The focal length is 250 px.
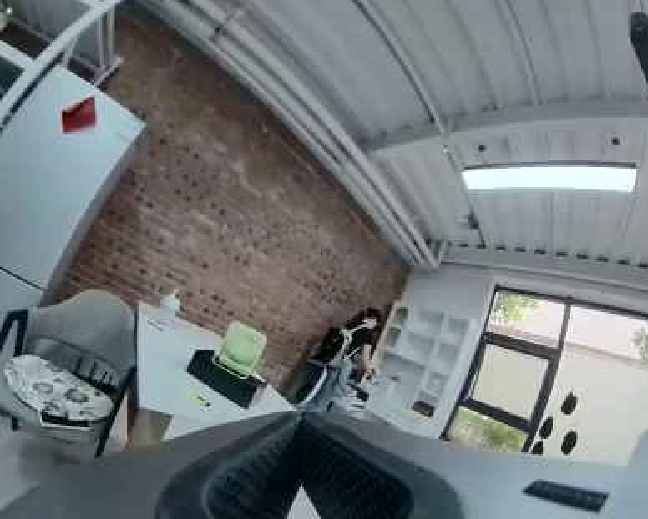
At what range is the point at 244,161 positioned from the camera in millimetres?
1913

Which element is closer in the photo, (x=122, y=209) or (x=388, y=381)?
(x=122, y=209)

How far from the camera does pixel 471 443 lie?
8.132 feet

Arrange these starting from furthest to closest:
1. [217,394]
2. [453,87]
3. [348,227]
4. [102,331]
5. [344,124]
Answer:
1. [348,227]
2. [344,124]
3. [453,87]
4. [102,331]
5. [217,394]

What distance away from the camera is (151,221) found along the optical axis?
148.1 centimetres

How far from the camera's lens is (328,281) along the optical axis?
2.633 metres

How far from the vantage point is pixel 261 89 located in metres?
1.755

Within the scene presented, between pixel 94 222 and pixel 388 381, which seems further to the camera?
pixel 388 381

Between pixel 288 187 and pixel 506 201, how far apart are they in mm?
2153

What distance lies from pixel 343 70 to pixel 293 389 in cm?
282.7

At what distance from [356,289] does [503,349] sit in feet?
7.003

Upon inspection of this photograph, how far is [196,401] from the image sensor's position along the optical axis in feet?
1.825

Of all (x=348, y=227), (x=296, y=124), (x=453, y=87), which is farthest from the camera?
(x=348, y=227)

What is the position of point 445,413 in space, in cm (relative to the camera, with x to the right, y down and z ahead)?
(145.3, 174.4, 252.0)

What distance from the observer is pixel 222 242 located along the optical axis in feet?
6.062

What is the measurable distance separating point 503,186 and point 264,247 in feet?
6.338

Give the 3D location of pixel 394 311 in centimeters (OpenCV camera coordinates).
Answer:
(95.4, 67.7, 330.0)

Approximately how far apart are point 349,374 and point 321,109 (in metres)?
2.328

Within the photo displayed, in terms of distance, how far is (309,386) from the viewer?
6.963 feet

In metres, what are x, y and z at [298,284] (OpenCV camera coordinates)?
(-0.243, 0.235, 2.371)

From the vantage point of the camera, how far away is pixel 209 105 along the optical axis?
167.9cm

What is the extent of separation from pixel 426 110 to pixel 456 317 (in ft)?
7.099

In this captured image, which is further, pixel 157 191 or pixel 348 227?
pixel 348 227
